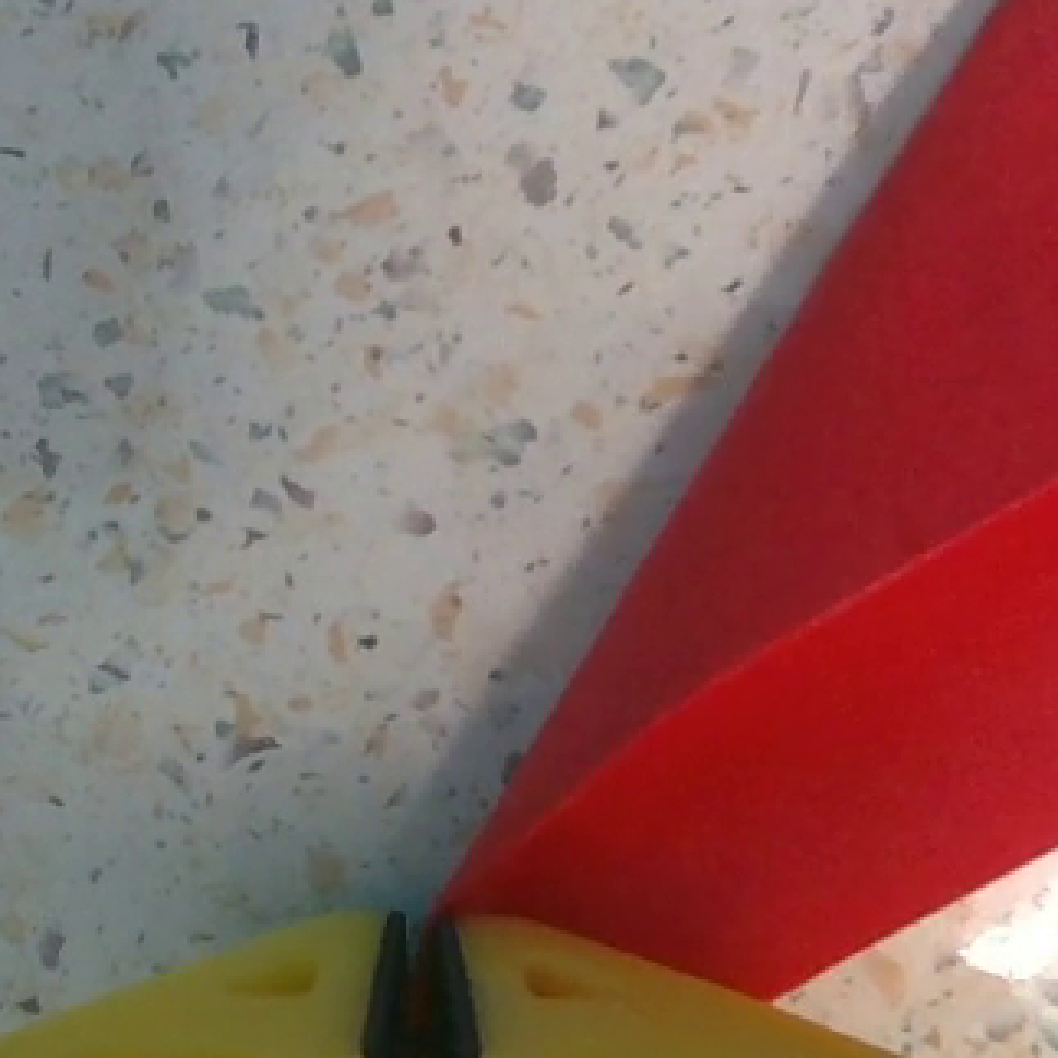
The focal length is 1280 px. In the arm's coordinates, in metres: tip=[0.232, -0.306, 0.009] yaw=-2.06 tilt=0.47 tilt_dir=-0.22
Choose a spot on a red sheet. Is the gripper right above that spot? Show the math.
Red sheet: at (997, 542)
Going straight down, the gripper lands at: (423, 974)
Gap right in the picture ≈ 0.036 m
Gap up in the picture ≈ 0.032 m
Picture right, in the arm's axes = (cos(yaw), sin(yaw)) = (cos(-2.06), sin(-2.06)) = (-0.470, -0.883)
Picture up, in the arm's axes = (-sin(yaw), cos(yaw)) = (0.883, -0.470)
Move = gap right * picture right + gap up * picture up = 0.036 * (-0.470, -0.883) + 0.032 * (0.883, -0.470) = (0.011, -0.047) m
Goal = tip + move = (0.232, -0.306) + (0.011, -0.047) = (0.243, -0.353) m
Length of the move = sqrt(0.011^2 + (-0.047)^2) = 0.048 m
Lined up (within 0.02 m)? 0.048 >= 0.02, so no
